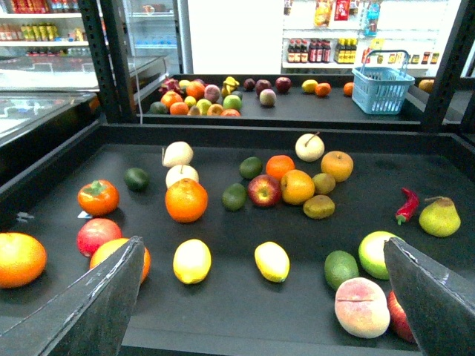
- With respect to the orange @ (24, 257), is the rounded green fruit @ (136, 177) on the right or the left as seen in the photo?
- right
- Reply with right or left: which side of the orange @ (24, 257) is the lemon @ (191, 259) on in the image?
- right
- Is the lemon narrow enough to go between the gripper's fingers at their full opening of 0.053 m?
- no
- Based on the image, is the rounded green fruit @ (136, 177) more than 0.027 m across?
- yes
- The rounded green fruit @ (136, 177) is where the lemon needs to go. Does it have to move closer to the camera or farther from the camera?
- farther
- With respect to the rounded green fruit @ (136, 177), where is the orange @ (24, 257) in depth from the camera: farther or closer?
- closer
